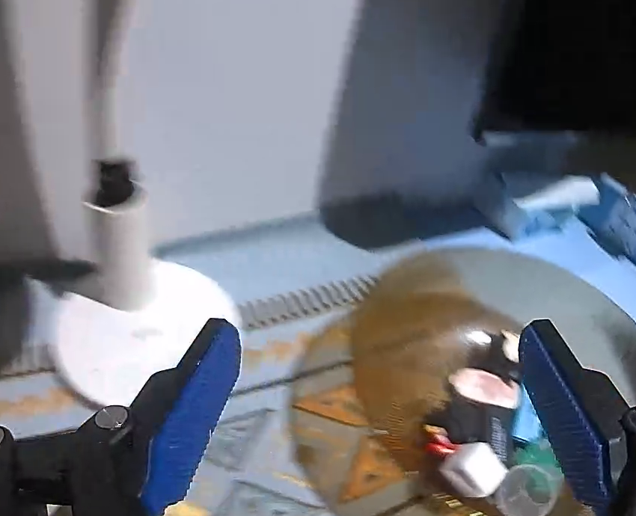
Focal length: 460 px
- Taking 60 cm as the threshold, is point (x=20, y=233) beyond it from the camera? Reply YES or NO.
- NO
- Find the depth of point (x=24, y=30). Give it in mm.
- Maybe 255 mm.
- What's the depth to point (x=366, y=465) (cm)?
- Looks like 30.5 cm.
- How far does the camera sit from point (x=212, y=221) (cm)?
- It's about 44.2 cm away.
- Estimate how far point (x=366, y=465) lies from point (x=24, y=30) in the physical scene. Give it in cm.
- 39.9 cm or so.
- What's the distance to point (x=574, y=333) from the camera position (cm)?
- Looks like 39.0 cm.
